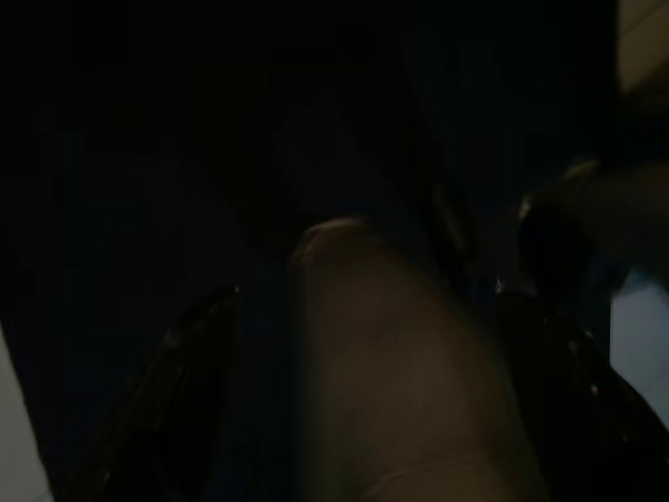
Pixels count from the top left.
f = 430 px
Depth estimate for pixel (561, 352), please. approximately 8 centimeters
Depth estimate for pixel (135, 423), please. approximately 6 centimeters
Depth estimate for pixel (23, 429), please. approximately 63 centimeters
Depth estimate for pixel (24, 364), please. approximately 61 centimeters
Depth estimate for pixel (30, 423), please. approximately 63 centimeters
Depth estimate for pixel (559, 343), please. approximately 8 centimeters
